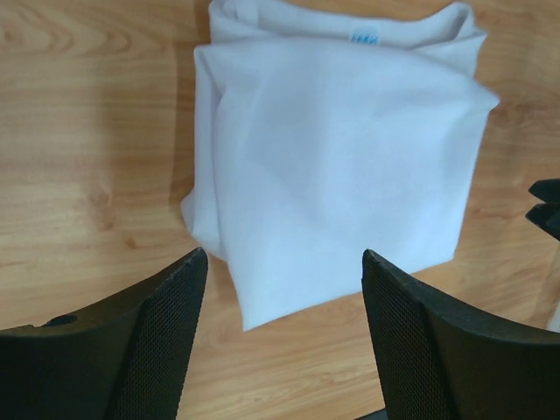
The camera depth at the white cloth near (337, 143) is 23 cm.
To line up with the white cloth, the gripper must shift right.
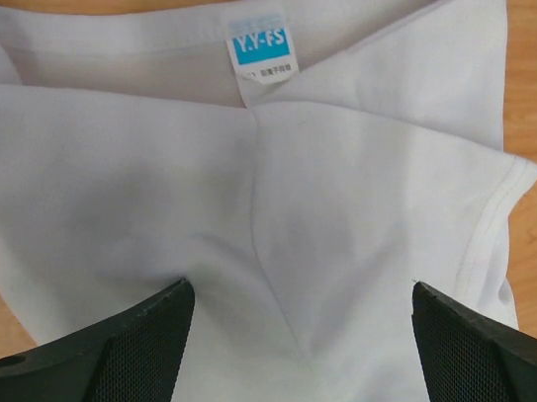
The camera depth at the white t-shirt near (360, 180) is 18 cm.
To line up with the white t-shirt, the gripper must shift right.
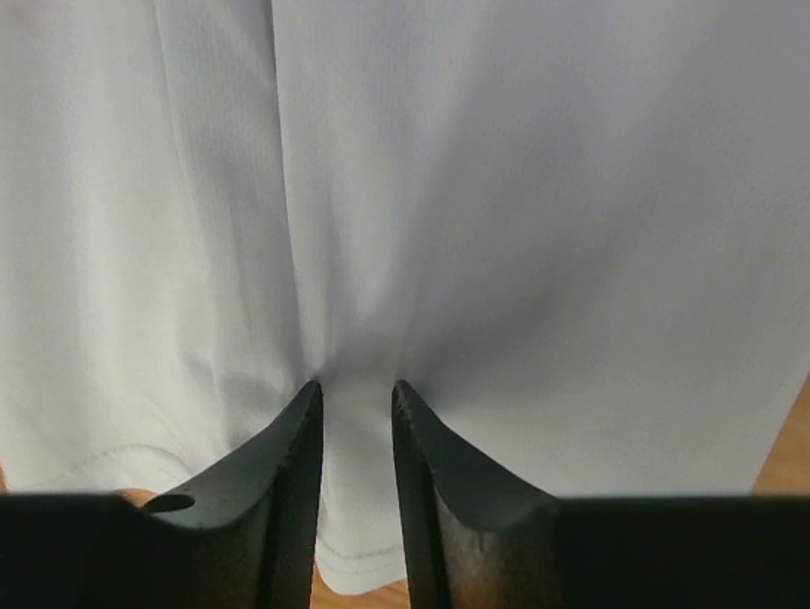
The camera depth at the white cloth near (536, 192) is 11 cm.
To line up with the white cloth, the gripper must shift right.
